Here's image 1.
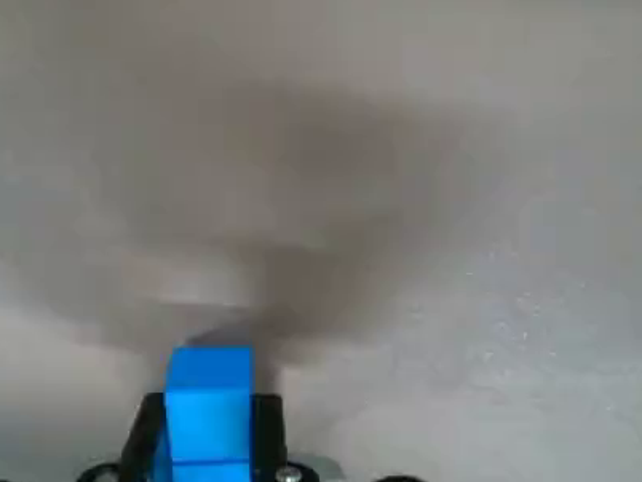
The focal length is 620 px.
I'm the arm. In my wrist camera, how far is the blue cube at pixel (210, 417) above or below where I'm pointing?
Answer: Approximately 0.9 cm up.
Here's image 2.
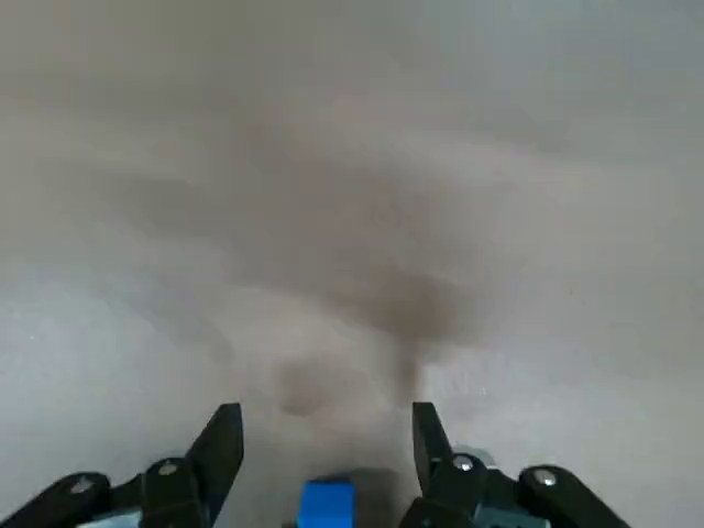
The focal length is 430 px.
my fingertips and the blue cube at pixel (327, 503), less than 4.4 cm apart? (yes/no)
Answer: yes
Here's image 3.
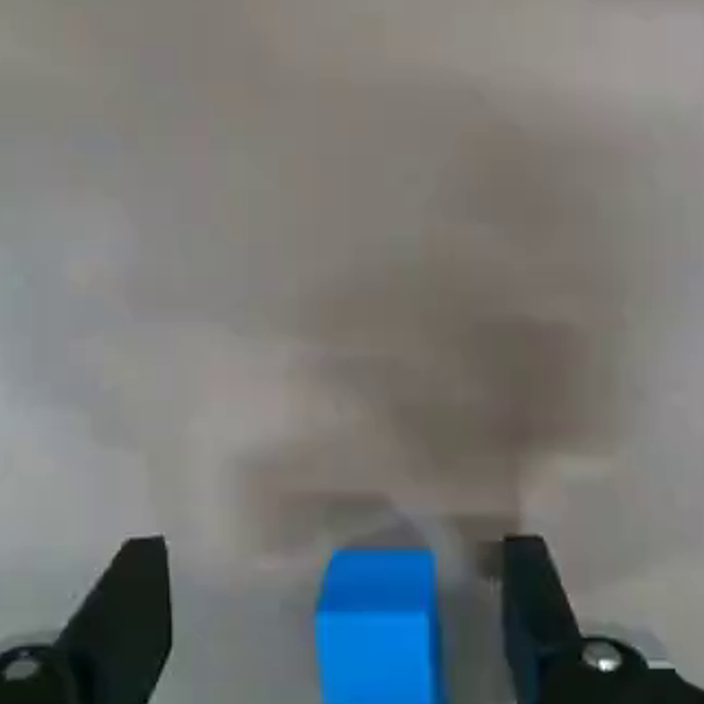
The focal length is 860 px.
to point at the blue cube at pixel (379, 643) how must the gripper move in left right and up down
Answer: It needs 0.7 cm to the right and 0.5 cm down.
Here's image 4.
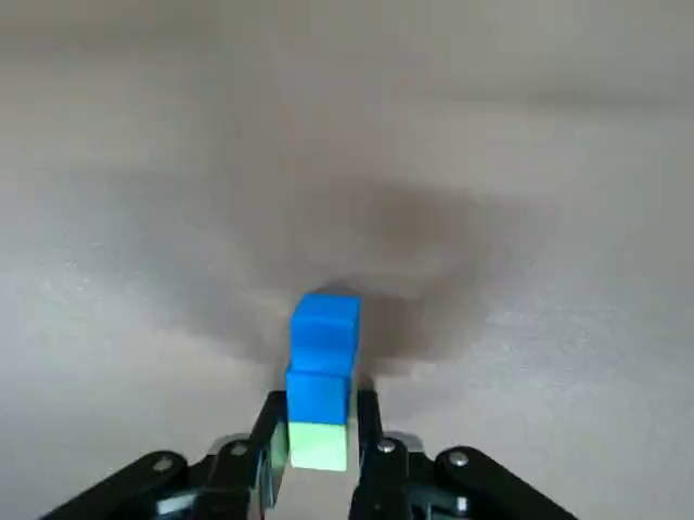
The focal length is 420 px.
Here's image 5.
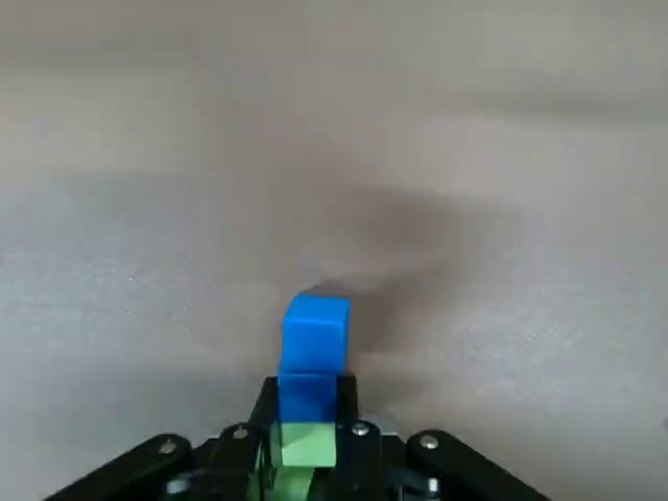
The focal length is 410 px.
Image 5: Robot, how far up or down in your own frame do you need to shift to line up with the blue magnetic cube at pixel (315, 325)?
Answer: That's 3.5 cm up, gripper frame.
